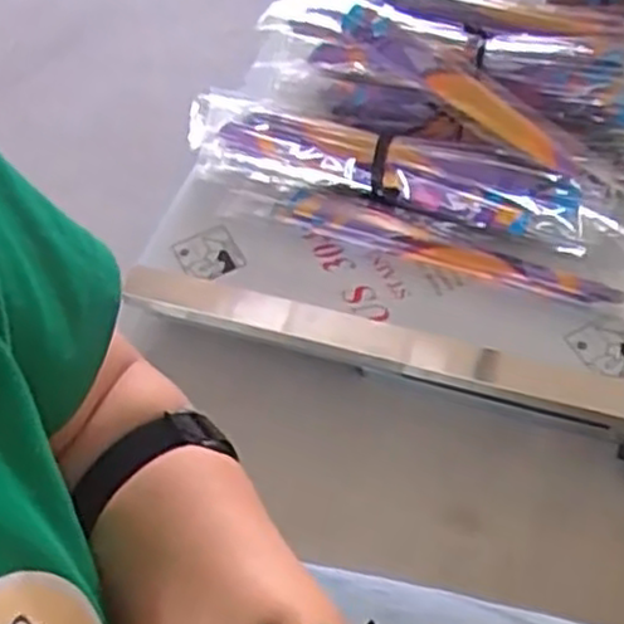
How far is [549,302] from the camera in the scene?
1185 mm

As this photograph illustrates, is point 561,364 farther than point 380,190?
No

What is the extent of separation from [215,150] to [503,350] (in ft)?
1.828

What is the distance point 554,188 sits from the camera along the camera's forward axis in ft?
3.893

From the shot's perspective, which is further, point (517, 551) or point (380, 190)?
point (380, 190)

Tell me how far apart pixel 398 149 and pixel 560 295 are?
1.043ft

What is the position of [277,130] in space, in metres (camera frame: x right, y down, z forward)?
(-0.054, -0.282, 1.308)

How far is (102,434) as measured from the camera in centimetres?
39.6

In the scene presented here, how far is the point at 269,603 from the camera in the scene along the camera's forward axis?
315 millimetres

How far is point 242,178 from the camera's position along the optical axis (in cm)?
137.3

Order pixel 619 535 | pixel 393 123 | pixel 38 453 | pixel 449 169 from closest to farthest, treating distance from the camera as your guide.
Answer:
pixel 38 453
pixel 619 535
pixel 449 169
pixel 393 123

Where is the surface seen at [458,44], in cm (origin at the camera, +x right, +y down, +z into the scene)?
(22.8, -41.6, 129.2)

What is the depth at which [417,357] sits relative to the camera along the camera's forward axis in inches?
45.88

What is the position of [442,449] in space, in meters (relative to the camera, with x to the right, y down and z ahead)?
(0.186, 0.196, 1.209)

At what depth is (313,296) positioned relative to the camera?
4.061ft

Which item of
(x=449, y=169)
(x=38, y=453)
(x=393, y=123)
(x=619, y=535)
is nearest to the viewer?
(x=38, y=453)

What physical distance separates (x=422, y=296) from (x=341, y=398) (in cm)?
19.4

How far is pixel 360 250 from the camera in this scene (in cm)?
125.4

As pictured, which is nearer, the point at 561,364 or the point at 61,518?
the point at 61,518

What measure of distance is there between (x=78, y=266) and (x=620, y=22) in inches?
50.47

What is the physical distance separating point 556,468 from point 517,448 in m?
0.059

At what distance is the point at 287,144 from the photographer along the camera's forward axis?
1.297 meters

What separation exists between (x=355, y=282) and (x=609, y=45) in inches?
21.46
